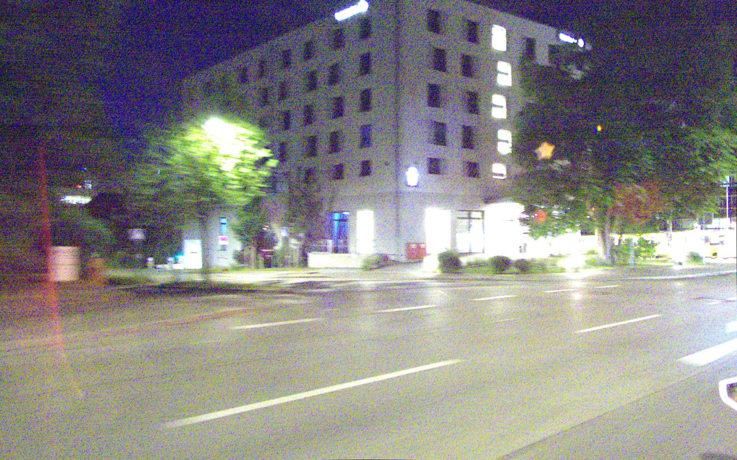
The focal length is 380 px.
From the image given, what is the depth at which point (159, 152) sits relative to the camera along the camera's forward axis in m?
16.9

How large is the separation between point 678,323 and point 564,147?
11.7 metres

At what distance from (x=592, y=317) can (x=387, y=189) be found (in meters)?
22.8

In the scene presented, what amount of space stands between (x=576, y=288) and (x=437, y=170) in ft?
64.7

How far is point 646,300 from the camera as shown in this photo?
921 cm

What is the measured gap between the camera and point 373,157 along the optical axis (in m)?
29.9

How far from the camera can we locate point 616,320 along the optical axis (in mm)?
6932

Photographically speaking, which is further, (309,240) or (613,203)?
(309,240)

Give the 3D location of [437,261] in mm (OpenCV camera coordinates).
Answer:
(3700, 1567, 21296)

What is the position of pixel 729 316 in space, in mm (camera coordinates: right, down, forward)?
(6887, 1559, 7277)

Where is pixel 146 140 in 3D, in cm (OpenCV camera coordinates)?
(-962, -377, 1615)

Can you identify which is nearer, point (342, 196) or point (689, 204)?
point (689, 204)

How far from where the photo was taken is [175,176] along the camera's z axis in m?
15.6

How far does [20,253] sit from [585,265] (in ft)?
73.2

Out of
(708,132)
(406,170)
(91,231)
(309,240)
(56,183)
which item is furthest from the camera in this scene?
(309,240)

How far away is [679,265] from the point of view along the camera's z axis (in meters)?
19.0

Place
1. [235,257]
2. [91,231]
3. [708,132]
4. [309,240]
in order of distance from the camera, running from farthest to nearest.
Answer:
1. [235,257]
2. [309,240]
3. [91,231]
4. [708,132]

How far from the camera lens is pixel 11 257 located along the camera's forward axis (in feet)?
29.9

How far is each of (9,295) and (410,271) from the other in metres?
16.5

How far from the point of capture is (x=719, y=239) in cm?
4591

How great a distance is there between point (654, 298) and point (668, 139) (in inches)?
410

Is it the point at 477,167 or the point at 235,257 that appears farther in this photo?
the point at 235,257

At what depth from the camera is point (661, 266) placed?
18.4 m
